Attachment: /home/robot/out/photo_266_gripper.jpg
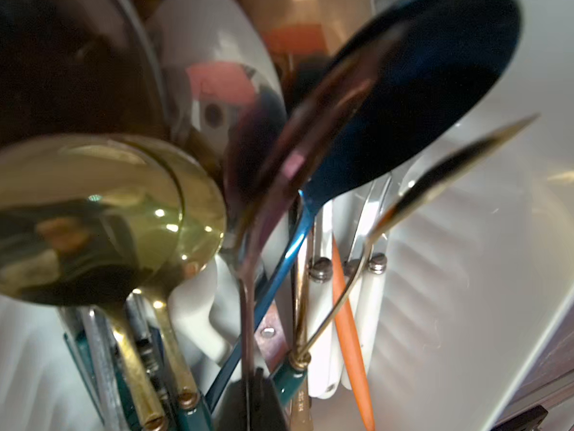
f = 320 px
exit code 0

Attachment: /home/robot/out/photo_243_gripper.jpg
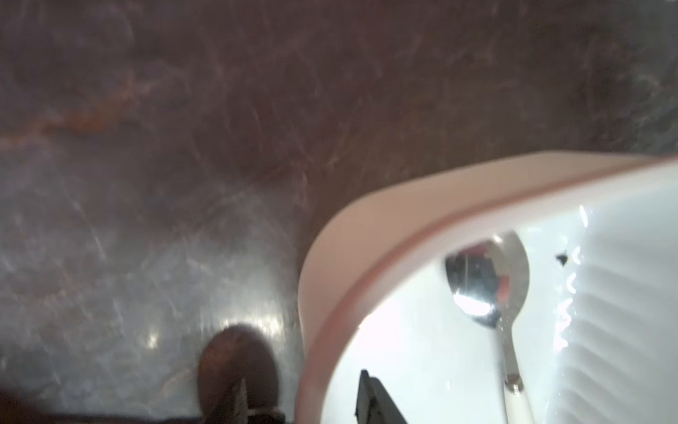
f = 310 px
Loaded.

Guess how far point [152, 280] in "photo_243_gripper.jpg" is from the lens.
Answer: I'd say 11.4 cm.
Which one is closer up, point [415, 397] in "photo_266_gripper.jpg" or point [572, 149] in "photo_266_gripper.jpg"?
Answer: Closer: point [572, 149] in "photo_266_gripper.jpg"
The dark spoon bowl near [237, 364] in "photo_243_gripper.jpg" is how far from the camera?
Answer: The camera is 13.6 cm from the dark spoon bowl near [237, 364] in "photo_243_gripper.jpg".
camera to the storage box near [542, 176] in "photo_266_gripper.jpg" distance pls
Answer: The storage box near [542, 176] in "photo_266_gripper.jpg" sits about 10.3 cm away.
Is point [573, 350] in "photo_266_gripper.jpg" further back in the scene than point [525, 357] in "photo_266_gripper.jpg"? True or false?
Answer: true
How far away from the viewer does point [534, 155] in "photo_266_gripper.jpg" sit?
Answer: 10.4 cm from the camera.
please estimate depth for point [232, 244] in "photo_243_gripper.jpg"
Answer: Around 12.0 cm.
